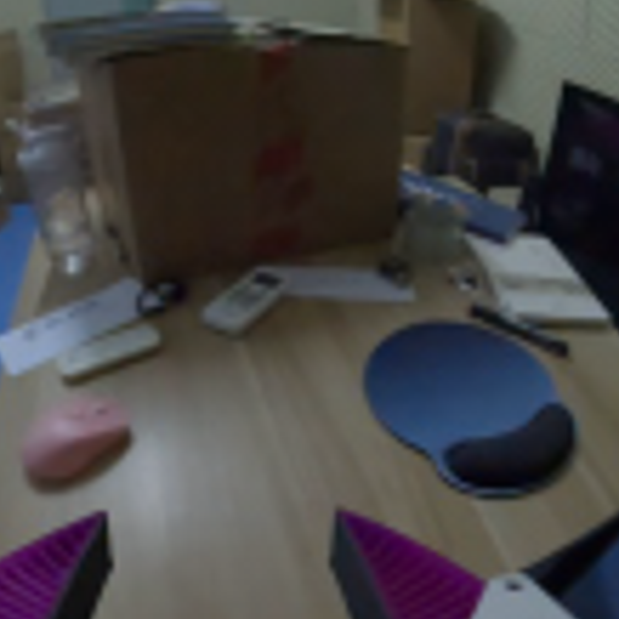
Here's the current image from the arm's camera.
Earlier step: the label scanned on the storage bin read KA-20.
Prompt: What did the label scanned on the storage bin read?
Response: It read KA-20

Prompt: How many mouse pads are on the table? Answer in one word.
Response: One

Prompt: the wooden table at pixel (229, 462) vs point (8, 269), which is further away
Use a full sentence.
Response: Between the wooden table at pixel (229, 462) and point (8, 269), the more distant from the lens is point (8, 269).

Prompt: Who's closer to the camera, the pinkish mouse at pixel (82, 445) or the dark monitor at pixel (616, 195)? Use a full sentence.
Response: Depth-wise, of the pinkish mouse at pixel (82, 445) and the dark monitor at pixel (616, 195), the nearer is the pinkish mouse.

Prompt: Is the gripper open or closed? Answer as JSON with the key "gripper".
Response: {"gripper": "open"}

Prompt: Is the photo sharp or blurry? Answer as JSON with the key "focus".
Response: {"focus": "blurry"}

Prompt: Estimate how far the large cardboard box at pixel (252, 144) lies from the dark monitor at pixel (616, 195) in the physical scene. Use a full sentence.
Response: In the real scene, the dark monitor at pixel (616, 195) and the large cardboard box at pixel (252, 144) are separated by 130.0 centimeters, point to point.

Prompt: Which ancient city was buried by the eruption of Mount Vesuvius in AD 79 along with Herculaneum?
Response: Pompeii

